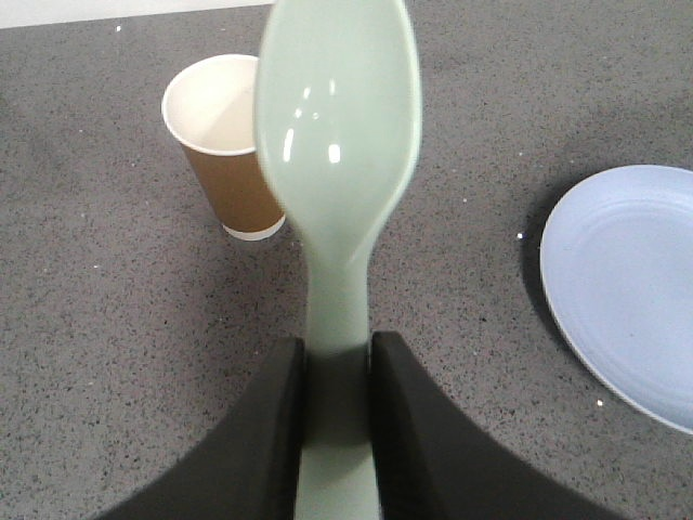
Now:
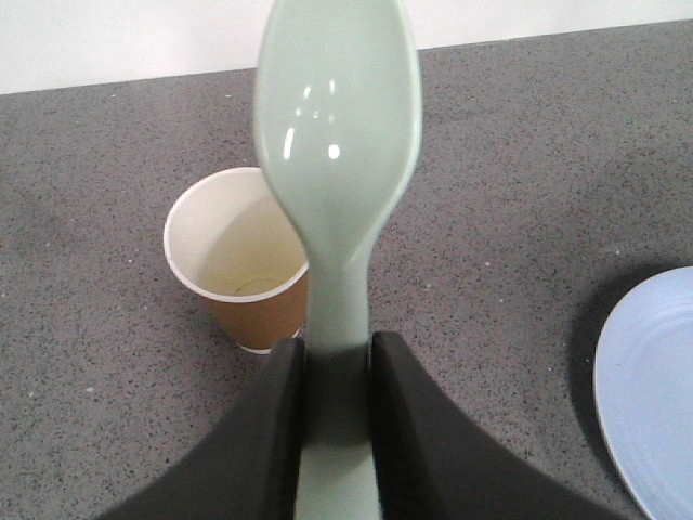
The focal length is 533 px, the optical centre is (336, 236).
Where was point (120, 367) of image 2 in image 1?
[124, 249]
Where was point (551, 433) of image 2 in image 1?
[503, 304]
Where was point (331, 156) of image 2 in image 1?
moved
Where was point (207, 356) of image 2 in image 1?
[201, 242]
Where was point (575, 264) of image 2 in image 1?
[533, 171]
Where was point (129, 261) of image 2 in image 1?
[132, 165]
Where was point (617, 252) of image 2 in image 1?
[572, 161]
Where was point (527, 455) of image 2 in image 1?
[481, 321]
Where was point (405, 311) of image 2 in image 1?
hidden
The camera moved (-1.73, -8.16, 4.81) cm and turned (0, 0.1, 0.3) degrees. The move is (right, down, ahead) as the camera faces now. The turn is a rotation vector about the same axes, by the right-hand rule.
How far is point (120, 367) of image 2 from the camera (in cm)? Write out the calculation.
In image 1: (124, 249)
Lens distortion: small
With the camera's turn undone = (124, 249) rotated by (0, -0.1, -0.3) degrees = (123, 250)
Disparity in y = 250 − 367 = -117 px
Pixels from centre = 250 − 236 = 14 px
Depth = (focal length × move down − pixels from centre × move ahead) ÷ disparity = (533 × (-8.16) − 14 × 4.81) ÷ (-117) = (-4349.28 − 67.34) ÷ (-117) = -4416.62 ÷ (-117) = 37.7 cm
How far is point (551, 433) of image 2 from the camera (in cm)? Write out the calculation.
In image 1: (503, 304)
Lens distortion: small
With the camera's turn undone = (503, 304) rotated by (0, -0.1, -0.3) degrees = (502, 303)
Disparity in y = 303 − 433 = -130 px
Pixels from centre = 303 − 236 = 67 px
Depth = (focal length × move down − pixels from centre × move ahead) ÷ disparity = (533 × (-8.16) − 67 × 4.81) ÷ (-130) = (-4349.28 − 322.27) ÷ (-130) = -4671.55 ÷ (-130) = 35.9 cm
